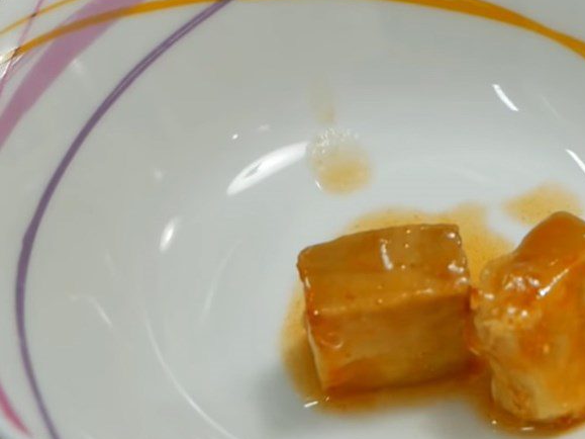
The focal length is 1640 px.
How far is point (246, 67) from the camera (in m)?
0.325
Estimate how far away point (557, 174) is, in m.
0.320
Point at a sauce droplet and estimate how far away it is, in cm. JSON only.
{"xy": [338, 161], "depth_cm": 32.7}
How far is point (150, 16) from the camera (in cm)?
31.0
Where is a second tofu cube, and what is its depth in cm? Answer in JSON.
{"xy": [561, 322], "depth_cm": 25.7}
